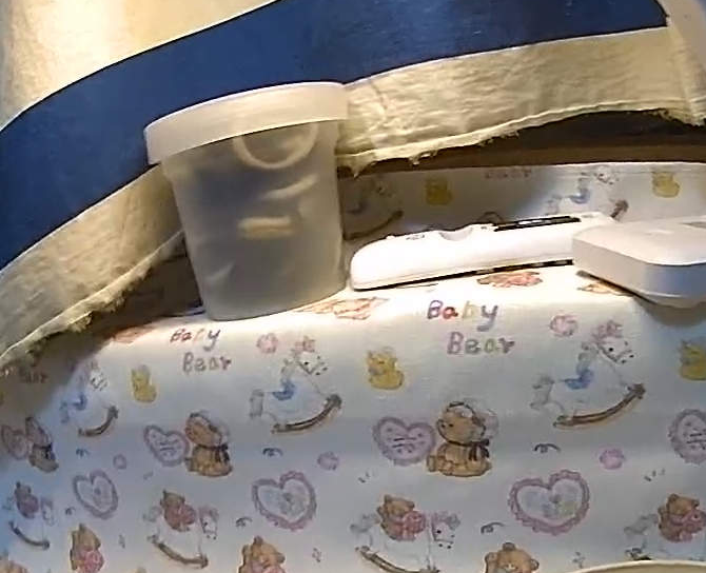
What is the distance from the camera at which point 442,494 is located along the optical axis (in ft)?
0.929

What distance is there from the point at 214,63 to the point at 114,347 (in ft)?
0.557

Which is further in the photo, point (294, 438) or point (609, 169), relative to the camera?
point (609, 169)

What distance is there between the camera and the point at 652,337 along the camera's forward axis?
0.240 m

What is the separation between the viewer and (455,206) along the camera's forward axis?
0.379 m

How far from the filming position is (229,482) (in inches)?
12.68

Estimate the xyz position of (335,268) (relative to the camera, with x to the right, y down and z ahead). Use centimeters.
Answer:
(-0.9, -1.0, 33.2)

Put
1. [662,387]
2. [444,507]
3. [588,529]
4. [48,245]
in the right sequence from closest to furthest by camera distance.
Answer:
[662,387] → [588,529] → [444,507] → [48,245]

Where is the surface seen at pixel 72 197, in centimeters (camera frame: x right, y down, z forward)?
(-14.3, -5.2, 30.9)

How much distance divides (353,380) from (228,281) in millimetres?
84

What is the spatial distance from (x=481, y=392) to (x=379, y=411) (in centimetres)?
4.7

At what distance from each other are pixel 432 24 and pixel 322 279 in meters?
0.137

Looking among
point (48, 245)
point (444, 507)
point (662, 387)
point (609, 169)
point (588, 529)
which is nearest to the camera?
point (662, 387)

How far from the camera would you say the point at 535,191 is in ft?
1.180

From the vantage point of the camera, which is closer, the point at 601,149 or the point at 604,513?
the point at 604,513

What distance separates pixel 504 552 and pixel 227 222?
206mm

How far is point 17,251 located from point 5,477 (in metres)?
0.175

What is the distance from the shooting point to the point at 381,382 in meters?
0.280

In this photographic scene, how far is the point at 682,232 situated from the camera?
0.840ft

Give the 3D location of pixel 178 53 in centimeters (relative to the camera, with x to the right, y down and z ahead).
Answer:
(-10.5, -14.0, 35.5)

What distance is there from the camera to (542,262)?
0.314 m

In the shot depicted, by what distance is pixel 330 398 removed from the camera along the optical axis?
0.290 meters
